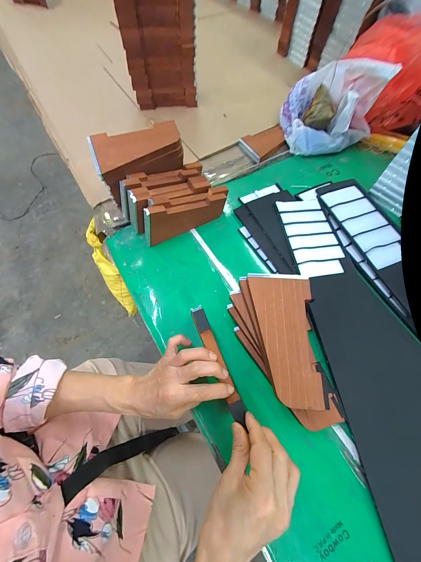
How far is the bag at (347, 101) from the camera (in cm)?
50.3
